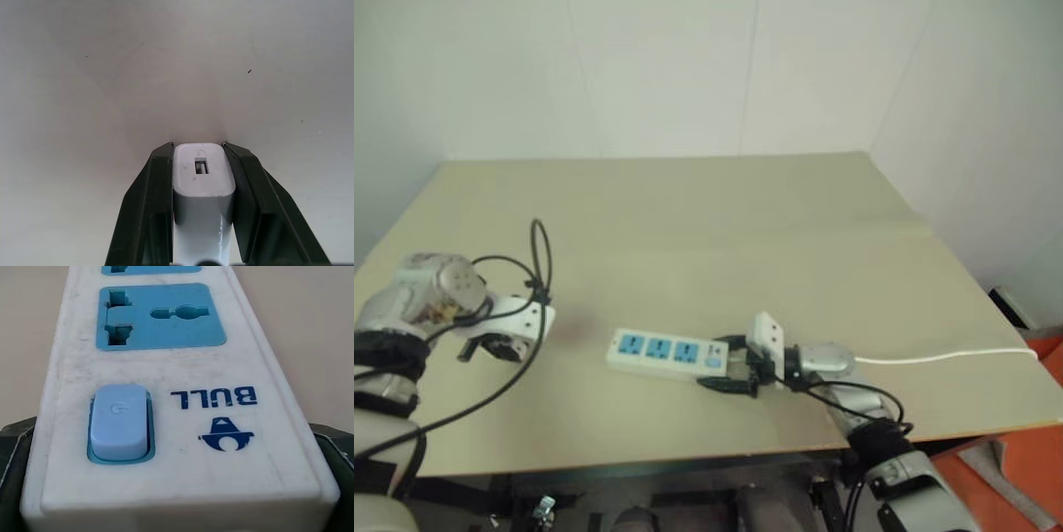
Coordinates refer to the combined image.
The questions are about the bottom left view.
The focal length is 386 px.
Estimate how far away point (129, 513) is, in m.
0.06
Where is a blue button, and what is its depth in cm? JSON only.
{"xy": [118, 420], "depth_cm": 7.2}
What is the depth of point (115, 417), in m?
0.07
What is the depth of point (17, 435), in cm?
7.6
